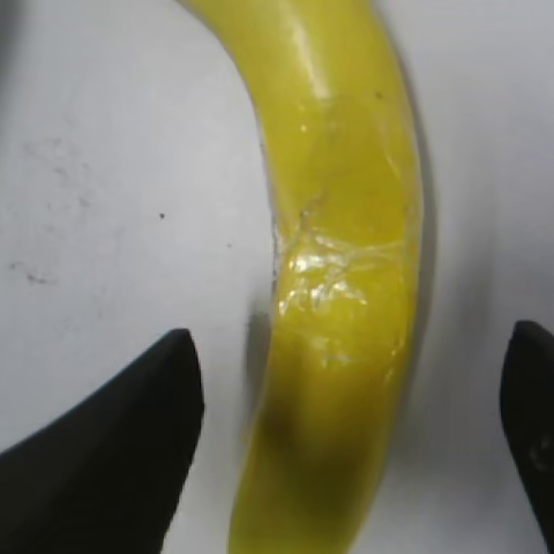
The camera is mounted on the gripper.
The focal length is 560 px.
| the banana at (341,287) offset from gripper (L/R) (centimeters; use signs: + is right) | -0.3 |
